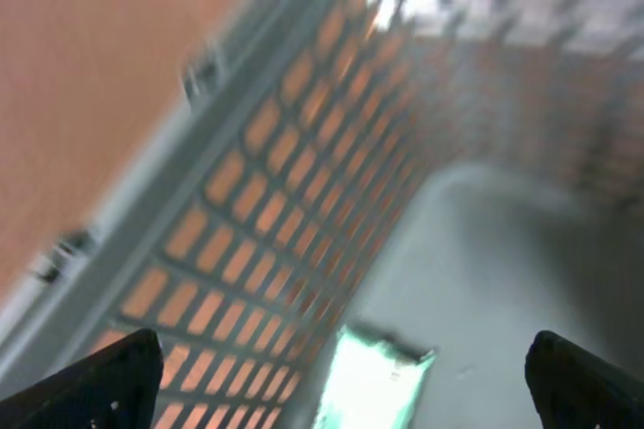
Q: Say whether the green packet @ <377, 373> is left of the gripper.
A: No.
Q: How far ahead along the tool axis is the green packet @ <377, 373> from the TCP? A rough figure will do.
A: 7 inches.
